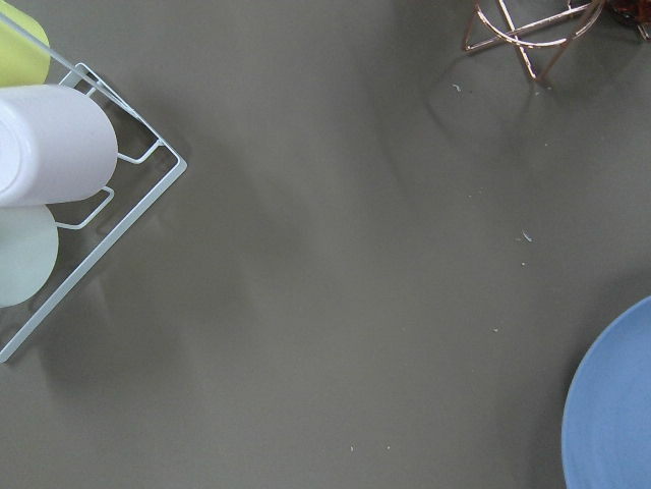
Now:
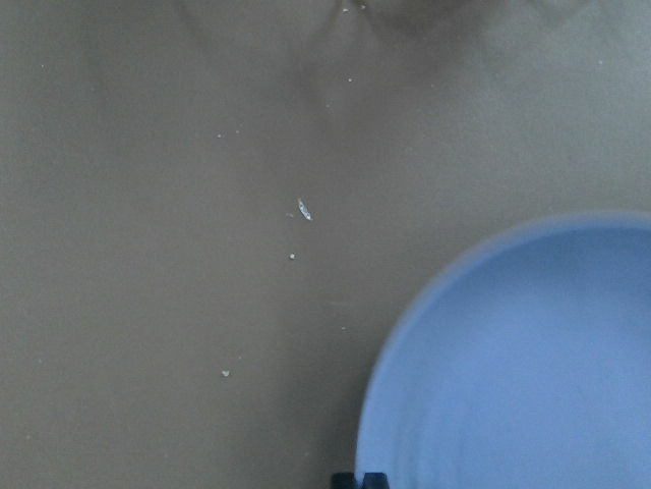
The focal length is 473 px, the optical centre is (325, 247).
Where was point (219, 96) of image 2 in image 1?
[466, 171]
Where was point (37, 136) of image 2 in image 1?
[373, 212]
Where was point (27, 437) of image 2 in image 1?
[405, 365]
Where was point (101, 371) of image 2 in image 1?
[432, 332]
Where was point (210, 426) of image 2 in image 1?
[491, 356]
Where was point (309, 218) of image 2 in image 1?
[531, 241]
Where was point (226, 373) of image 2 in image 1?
[496, 330]
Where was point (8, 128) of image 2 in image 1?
[358, 210]
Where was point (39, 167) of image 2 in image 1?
[379, 230]
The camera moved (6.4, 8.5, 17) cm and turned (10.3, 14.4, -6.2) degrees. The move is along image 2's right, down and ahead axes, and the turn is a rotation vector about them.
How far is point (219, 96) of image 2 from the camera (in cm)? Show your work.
Same point in image 1: (466, 171)
Lens distortion: small
With the camera's turn undone = (466, 171) rotated by (-10.3, -14.4, 6.2) degrees = (345, 267)
Parallax in y = 267 − 96 = 171 px
Pixels from centre = 267 − 247 = 20 px
Depth = (focal length × move down − pixels from centre × move ahead) / parallax = (473 × 8.5 − 20 × 17) / 171 = (4020.5 − 340) / 171 = 3680.5 / 171 = 21.5 cm
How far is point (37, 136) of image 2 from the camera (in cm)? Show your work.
Same point in image 1: (373, 212)
Lens distortion: small
With the camera's turn undone = (373, 212) rotated by (-10.3, -14.4, 6.2) degrees = (252, 297)
Parallax in x = 252 − 37 = 215 px
Pixels from centre = 252 − 325 = -73 px
Depth = (focal length × move right − pixels from centre × move ahead) / parallax = (473 × 6.4 − (-73) × 17) / 215 = (3027.2 − (-1241)) / 215 = 4268.2 / 215 = 19.9 cm
